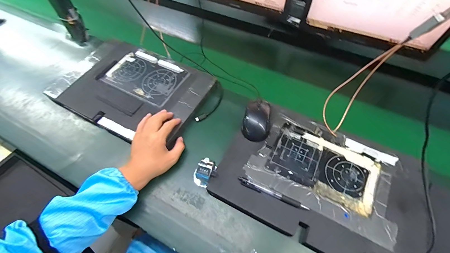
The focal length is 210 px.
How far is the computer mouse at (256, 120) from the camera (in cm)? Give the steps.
Edges: (255, 99), (255, 141)
True size ≈ 10.1 cm
Apparent size = 141 − 99 = 42 px
Depth = focal length × true size / apparent size = 210 × 10.1 / 42 = 50.5 cm
